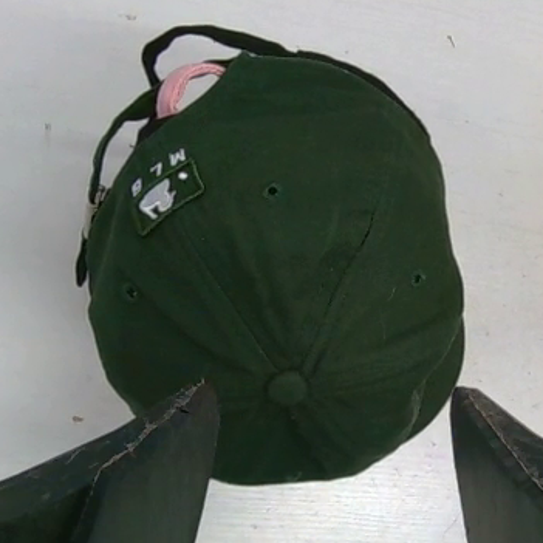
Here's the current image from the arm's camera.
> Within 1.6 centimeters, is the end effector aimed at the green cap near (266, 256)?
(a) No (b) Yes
a
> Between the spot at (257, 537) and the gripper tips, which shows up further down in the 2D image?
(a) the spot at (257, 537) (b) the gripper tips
a
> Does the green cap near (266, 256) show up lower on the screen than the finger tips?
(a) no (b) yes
a
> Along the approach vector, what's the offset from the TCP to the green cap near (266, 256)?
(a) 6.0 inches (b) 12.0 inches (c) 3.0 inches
c
